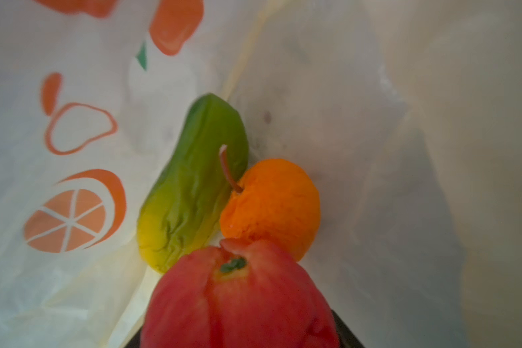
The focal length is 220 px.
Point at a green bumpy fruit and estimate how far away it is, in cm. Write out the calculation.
Location: (178, 222)
Opposite edges: (154, 269), (233, 108)
Apparent size = sqrt((233 - 154)**2 + (269 - 108)**2) = 179 px
True size ~ 9.9 cm
Depth = focal length * true size / apparent size = 220 * 9.9 / 179 = 12.2 cm
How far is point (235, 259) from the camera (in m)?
0.073
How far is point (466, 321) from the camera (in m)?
0.105
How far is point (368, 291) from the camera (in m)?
0.122
